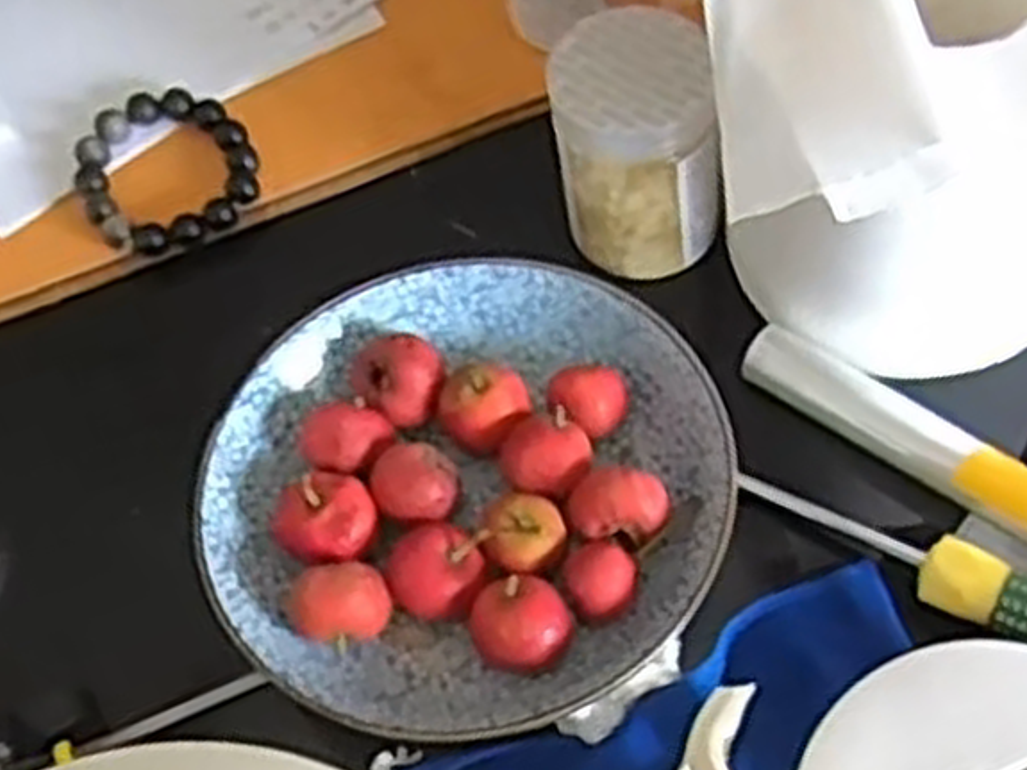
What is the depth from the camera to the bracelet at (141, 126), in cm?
57.0
